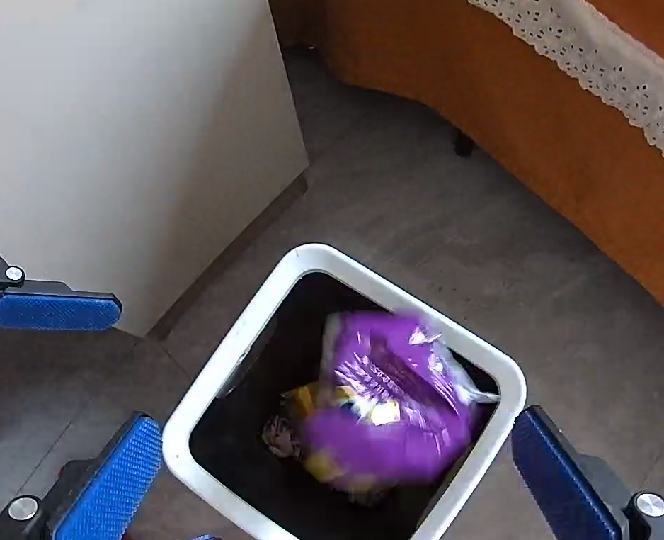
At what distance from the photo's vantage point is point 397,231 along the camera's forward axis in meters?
0.644

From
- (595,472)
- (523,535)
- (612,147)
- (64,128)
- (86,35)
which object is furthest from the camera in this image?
(523,535)

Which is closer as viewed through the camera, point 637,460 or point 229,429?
point 229,429

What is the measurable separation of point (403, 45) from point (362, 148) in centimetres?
24.9

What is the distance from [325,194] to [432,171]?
17.6 cm

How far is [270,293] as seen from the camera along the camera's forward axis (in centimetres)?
31.6

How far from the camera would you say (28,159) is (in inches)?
9.76

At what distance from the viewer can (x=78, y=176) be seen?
0.978 feet

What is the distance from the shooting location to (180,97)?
1.093ft

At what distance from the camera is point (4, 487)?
550 millimetres

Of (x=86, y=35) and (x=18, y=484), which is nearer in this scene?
(x=86, y=35)

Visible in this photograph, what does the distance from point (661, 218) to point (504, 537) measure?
45.8cm

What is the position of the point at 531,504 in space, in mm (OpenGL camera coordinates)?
(281, -325, -497)

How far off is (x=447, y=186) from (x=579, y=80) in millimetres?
357

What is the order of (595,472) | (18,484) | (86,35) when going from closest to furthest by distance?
(595,472) < (86,35) < (18,484)

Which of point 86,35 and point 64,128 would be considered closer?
point 86,35

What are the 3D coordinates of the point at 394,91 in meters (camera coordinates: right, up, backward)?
(0.085, 0.245, -0.558)

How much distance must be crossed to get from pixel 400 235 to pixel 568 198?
10.13 inches

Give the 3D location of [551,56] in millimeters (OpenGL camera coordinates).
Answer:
(189, 189, -310)

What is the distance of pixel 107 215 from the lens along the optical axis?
355 mm

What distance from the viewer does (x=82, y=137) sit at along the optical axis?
0.911ft

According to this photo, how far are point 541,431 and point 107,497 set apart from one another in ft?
0.330

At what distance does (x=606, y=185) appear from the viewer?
38.7 cm
